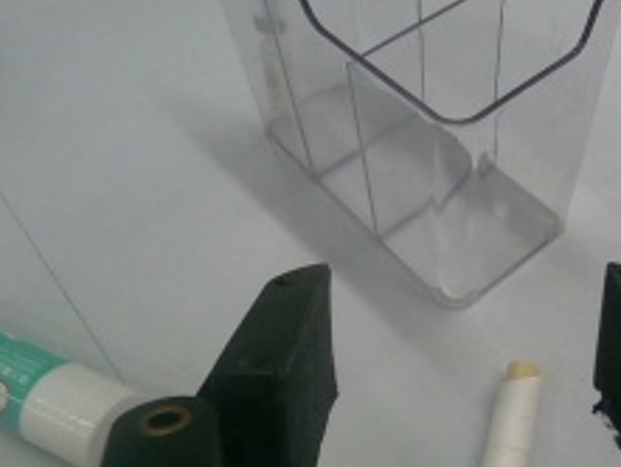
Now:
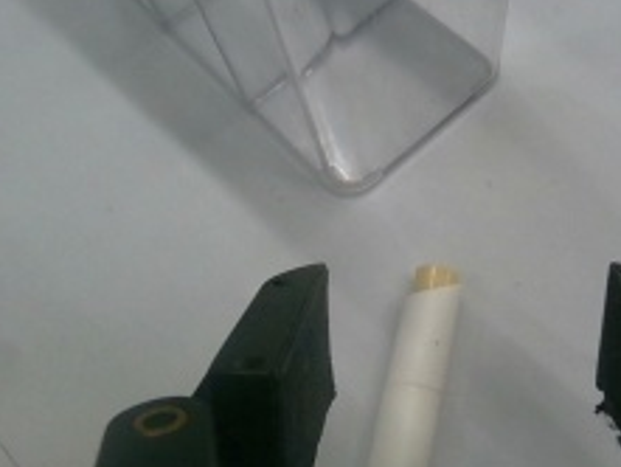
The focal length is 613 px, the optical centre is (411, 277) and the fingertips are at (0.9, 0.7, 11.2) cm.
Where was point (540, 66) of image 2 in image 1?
[596, 222]
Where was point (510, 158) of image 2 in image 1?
[574, 288]
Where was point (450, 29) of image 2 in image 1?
[531, 193]
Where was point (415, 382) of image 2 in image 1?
[508, 446]
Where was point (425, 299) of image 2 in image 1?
[515, 386]
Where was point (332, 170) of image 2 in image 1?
[440, 289]
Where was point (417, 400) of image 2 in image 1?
[509, 461]
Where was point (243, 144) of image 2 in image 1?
[373, 268]
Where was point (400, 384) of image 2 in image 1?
[498, 448]
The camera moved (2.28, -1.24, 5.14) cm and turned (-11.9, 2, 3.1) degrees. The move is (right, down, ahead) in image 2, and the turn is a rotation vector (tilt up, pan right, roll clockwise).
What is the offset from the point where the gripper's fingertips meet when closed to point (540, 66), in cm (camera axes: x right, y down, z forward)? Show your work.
Match in image 1: (596, 222)
Lens distortion: small
Without the rotation = (596, 222) rotated by (11.9, -2, -3.1) degrees = (573, 81)
Parallax in x = 573 - 540 = 33 px
Pixels from centre = 573 - 411 = 162 px
Depth = (focal length · move right - pixels from centre · move ahead) / parallax = (613 · 2.28 - 162 · 5.14) / 33 = (1397.64 - 832.68) / 33 = 564.96 / 33 = 17.1 cm
Right of the camera = (x - centre x) · depth / focal length = (540 - 411) · 17.1 / 613 = 3.6 cm
Down from the camera = (y - centre y) · depth / focal length = (66 - 277) · 17.1 / 613 = -5.9 cm
From the fingertips = (right, down, depth) - fingertips = (3.6, -5.9, 17.1) - (0.9, 0.7, 11.2) = (2.7, -6.6, 5.9) cm
Between the fingers? no
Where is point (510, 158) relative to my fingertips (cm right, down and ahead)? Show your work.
Match in image 1: (574, 288)
Lens distortion: small
Without the rotation = (574, 288) rotated by (11.9, -2, -3.1) degrees = (551, 151)
Parallax in x = 551 - 510 = 41 px
Pixels from centre = 551 - 411 = 140 px
Depth = (focal length · move right - pixels from centre · move ahead) / parallax = (613 · 2.28 - 140 · 5.14) / 41 = (1397.64 - 719.6) / 41 = 678.04 / 41 = 16.5 cm
Right of the camera = (x - centre x) · depth / focal length = (510 - 411) · 16.5 / 613 = 2.7 cm
Down from the camera = (y - centre y) · depth / focal length = (158 - 277) · 16.5 / 613 = -3.2 cm
From the fingertips = (right, down, depth) - fingertips = (2.7, -3.2, 16.5) - (0.9, 0.7, 11.2) = (1.8, -3.9, 5.3) cm
Between the fingers? no
